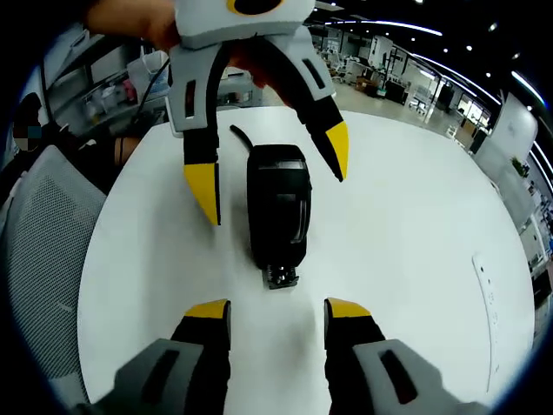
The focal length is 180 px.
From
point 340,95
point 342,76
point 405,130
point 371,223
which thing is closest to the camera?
point 371,223

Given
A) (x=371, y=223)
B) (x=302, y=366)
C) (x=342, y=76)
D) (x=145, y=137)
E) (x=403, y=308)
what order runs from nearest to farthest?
(x=302, y=366) < (x=403, y=308) < (x=371, y=223) < (x=145, y=137) < (x=342, y=76)

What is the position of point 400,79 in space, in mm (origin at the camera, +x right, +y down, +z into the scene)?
(3221, -3420, 3116)

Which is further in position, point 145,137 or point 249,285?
point 145,137

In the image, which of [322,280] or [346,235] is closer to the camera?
[322,280]

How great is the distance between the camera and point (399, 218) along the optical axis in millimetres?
203

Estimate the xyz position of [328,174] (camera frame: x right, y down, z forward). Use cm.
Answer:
(7.1, -4.6, 24.5)

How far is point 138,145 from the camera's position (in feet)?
0.982

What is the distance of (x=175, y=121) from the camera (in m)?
0.096

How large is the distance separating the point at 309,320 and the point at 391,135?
44.3 centimetres

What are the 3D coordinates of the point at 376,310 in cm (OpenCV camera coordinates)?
(9.4, 9.6, 13.4)

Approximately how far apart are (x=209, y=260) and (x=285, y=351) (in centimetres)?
10.7

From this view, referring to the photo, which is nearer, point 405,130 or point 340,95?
point 405,130

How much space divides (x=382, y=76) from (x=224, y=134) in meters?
4.934

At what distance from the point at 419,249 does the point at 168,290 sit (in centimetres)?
28.5

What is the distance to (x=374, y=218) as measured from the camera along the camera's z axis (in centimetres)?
20.1

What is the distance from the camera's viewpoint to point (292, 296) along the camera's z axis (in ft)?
0.476

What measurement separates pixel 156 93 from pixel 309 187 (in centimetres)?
99.1

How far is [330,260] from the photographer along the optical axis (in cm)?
16.7

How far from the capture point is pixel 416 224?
0.198 meters

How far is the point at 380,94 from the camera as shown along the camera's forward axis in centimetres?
320.1

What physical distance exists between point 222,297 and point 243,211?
94mm

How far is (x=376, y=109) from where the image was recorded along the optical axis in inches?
106.56
